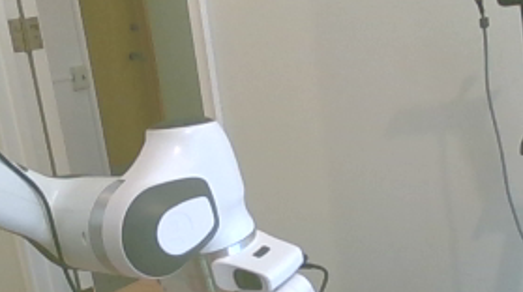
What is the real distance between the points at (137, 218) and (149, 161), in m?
0.067
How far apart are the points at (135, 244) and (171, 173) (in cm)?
7.9
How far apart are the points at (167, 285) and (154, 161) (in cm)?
19.5
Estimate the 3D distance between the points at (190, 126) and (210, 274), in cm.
15.2
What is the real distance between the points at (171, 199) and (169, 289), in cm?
20.0
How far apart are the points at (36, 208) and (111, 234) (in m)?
0.094
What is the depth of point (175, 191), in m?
0.666
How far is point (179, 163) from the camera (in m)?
0.691
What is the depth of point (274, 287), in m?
0.716
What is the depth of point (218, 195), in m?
0.720
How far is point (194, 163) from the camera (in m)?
0.701
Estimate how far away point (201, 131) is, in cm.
70.9
